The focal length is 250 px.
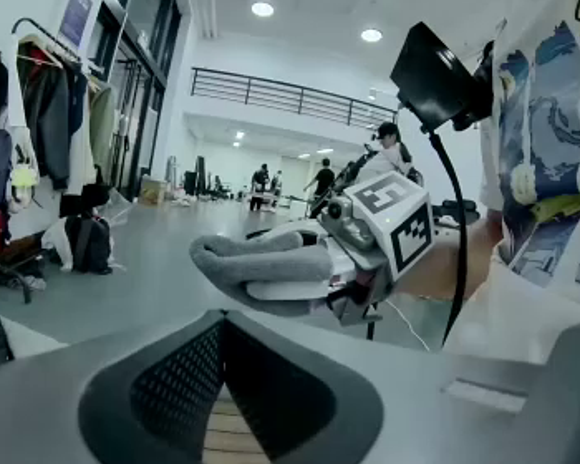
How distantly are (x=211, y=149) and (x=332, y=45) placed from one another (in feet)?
13.911

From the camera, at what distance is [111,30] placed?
6.339 feet

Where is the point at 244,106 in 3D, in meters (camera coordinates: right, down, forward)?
(-1.012, -3.034, 5.511)

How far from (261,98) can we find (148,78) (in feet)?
9.310

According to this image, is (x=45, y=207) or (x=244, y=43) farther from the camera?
(x=244, y=43)

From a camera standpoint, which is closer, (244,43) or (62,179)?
(62,179)

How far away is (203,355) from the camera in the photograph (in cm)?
8.8

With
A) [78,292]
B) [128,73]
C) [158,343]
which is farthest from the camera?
[128,73]

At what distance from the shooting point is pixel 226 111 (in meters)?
5.444

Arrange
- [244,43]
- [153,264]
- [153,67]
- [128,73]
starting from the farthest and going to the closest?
1. [244,43]
2. [153,67]
3. [128,73]
4. [153,264]

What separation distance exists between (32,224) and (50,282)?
22.36 inches

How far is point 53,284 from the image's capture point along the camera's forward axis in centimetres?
113.6

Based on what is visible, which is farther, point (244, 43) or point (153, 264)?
point (244, 43)

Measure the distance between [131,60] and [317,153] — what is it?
16.182 ft

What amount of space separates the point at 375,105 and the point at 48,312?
7.384 metres

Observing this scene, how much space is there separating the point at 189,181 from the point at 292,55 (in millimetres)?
4277

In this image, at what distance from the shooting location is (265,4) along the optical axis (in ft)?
13.231

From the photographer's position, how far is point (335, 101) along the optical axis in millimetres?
6015

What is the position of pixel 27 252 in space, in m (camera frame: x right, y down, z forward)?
(-1.788, 0.231, 1.157)

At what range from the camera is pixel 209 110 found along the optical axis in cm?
533.9

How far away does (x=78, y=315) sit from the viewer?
40.82 inches

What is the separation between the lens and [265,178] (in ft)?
20.461

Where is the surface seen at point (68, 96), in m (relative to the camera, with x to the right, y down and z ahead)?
(-1.248, -0.763, 0.937)
